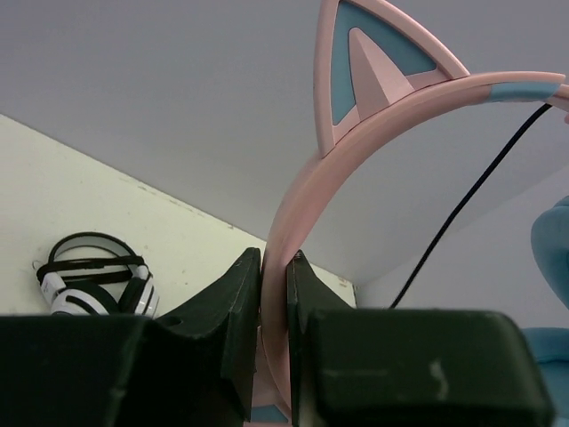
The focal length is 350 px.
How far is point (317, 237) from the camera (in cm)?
93.6
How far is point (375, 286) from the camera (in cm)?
107.2
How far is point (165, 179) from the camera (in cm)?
77.0
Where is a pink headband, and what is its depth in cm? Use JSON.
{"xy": [386, 77], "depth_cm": 11.3}
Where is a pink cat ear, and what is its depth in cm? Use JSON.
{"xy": [376, 57], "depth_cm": 11.2}
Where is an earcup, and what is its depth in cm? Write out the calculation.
Location: (90, 288)
Edges: (76, 282), (118, 308)
Size in the image = sqrt((118 - 76)^2 + (308 - 282)^2) = 49 px
Physical size: about 6.9 cm
Distance = focal length * physical size / size in the image = 350 * 6.9 / 49 = 49.3 cm
